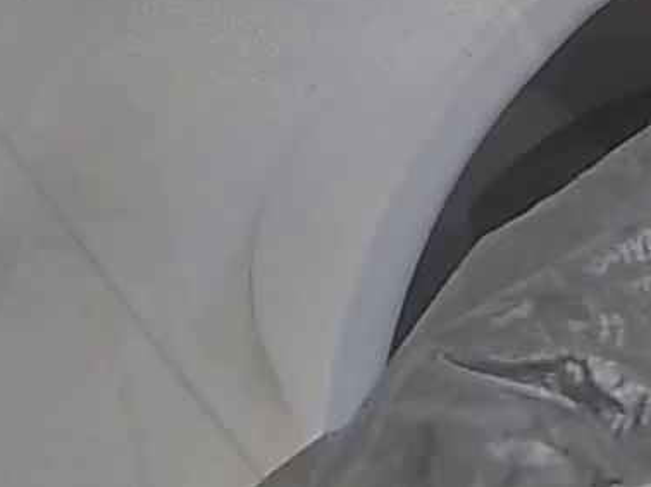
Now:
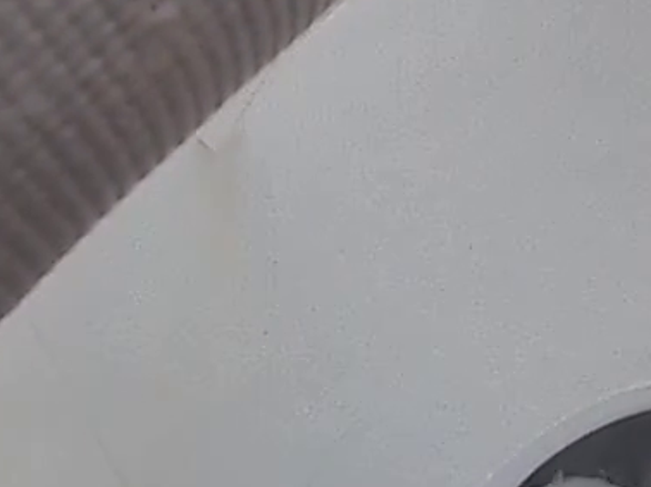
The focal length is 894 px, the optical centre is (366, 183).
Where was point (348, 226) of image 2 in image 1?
out of view
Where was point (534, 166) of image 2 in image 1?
out of view
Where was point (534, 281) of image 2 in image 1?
out of view
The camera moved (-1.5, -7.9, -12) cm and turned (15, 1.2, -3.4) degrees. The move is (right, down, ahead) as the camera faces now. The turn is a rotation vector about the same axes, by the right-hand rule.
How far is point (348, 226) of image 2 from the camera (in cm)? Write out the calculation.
In image 1: out of view, so can't triangulate
Estimated depth ≈ 52.7 cm
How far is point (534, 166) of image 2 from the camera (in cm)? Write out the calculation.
In image 1: out of view, so can't triangulate
Estimated depth ≈ 57.2 cm
